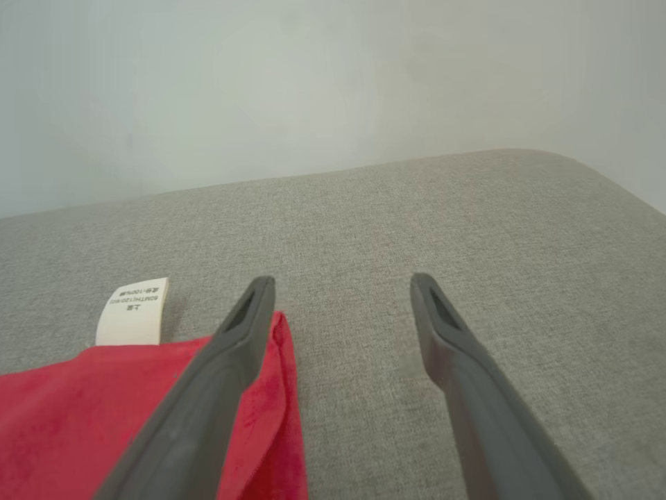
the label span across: 2.8 cm
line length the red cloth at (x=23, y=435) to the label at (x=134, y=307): 6.1 cm
